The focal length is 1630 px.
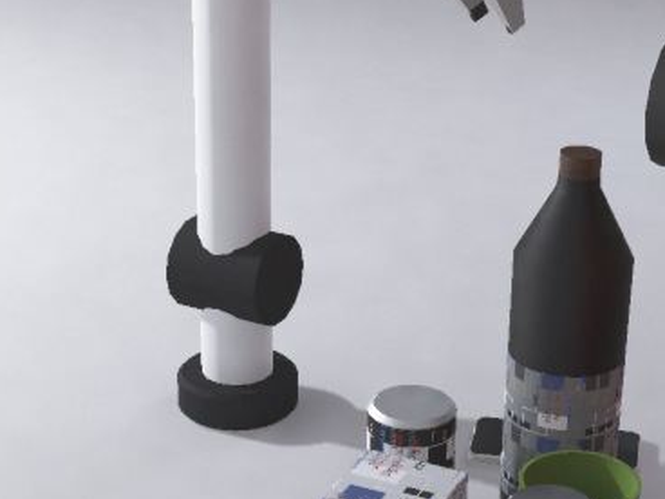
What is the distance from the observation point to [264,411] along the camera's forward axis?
1404 mm

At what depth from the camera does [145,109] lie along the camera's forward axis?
88.16 inches

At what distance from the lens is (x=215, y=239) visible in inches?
53.73

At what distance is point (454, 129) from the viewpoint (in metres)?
2.180

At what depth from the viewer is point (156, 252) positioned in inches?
69.95

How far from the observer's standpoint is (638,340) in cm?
157.8
